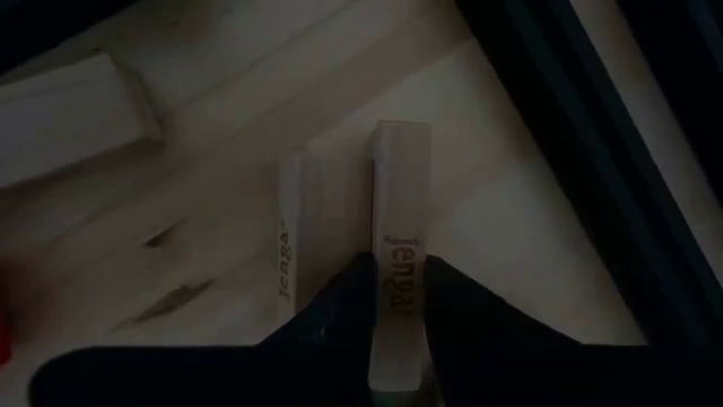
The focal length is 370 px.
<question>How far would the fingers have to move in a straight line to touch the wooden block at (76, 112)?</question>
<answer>9.4 centimeters</answer>
